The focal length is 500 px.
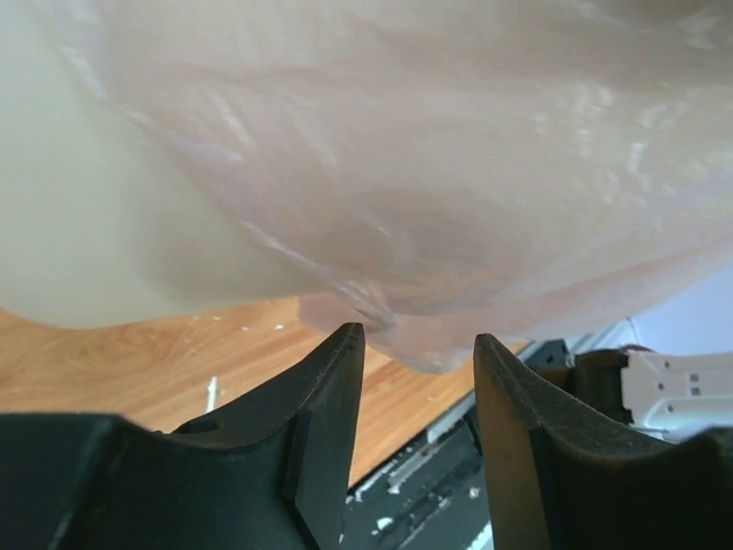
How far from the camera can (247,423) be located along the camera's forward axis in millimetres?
80

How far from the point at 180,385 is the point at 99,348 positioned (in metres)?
0.052

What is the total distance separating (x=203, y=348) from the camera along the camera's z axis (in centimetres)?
34.3

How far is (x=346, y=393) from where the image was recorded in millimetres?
118

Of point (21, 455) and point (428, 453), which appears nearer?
point (21, 455)

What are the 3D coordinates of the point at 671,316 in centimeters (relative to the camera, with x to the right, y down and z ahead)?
(45.9, 6.3, 69.5)

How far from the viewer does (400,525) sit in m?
0.408

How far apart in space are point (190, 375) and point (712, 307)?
67.8 centimetres

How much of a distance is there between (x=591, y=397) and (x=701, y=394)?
103 millimetres

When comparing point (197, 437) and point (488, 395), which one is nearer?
point (197, 437)

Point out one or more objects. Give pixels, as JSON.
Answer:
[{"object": "trash bin", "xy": [29, 206]}]

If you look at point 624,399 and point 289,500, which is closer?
point 289,500

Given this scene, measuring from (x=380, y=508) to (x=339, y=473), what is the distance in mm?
324

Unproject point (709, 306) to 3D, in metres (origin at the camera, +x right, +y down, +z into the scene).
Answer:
(0.486, 0.045, 0.648)

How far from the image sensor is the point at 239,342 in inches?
14.08

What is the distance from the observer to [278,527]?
0.068 meters

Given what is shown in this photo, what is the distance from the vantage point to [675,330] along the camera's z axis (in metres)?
0.697

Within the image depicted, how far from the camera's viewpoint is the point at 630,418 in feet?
1.316
